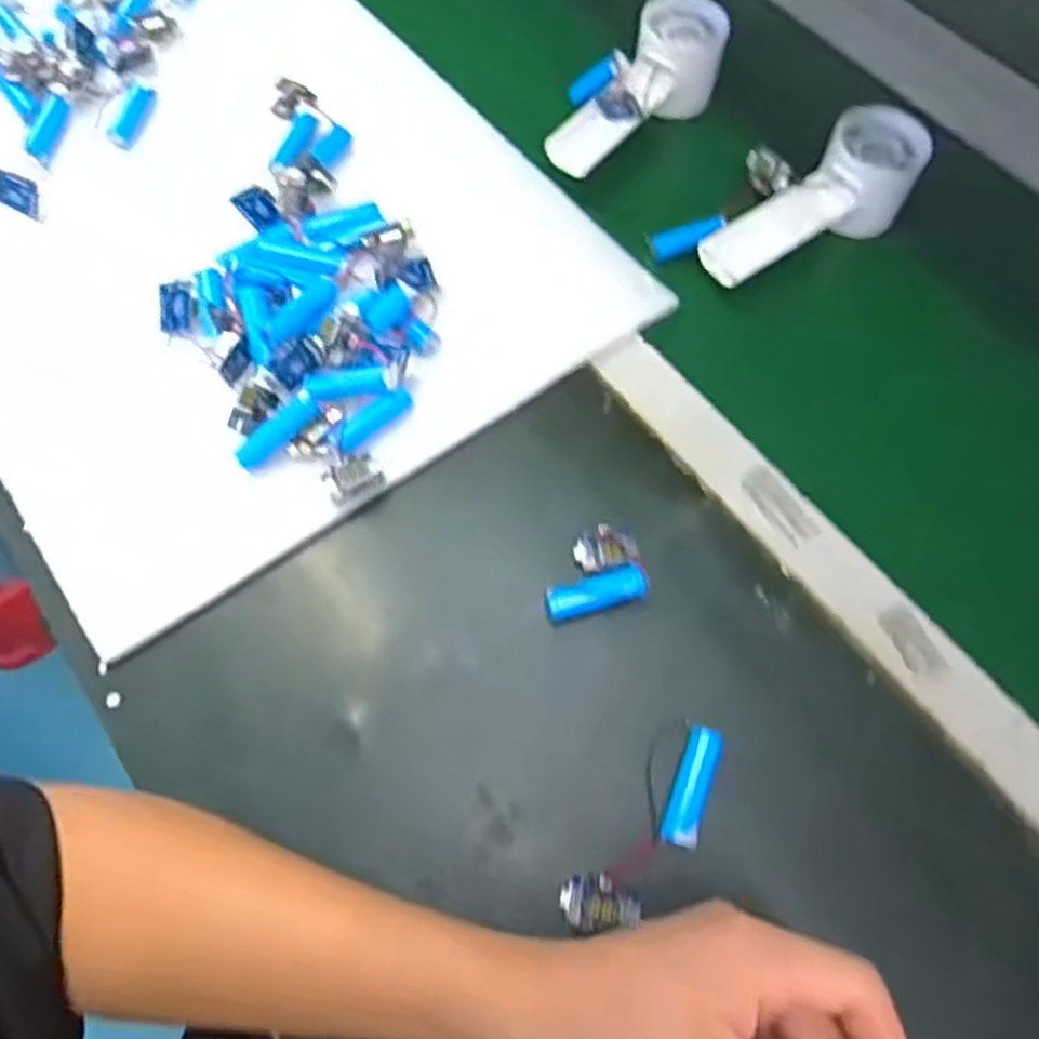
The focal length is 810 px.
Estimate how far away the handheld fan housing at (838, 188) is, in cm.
48.6
